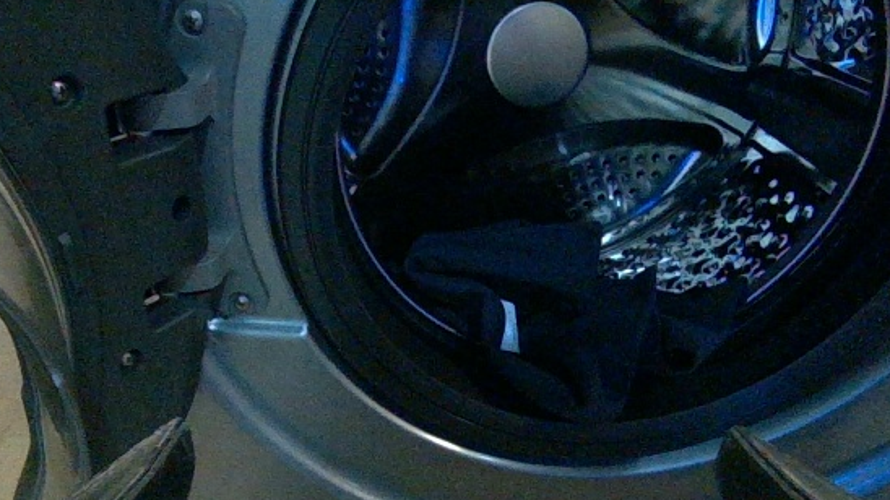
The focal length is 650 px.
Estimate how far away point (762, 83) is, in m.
0.688
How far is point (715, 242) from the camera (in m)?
0.700
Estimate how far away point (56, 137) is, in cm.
23.0
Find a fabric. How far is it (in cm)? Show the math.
Position in the image: (564, 335)
Endpoints: (407, 255), (692, 369)
Size in pixels = √((692 - 407)² + (369 - 255)²) = 307 px
Physical size ≈ 20.0 cm
Distance = focal length × physical size / size in pixels = 650 × 20.0 / 307 = 42.3 cm
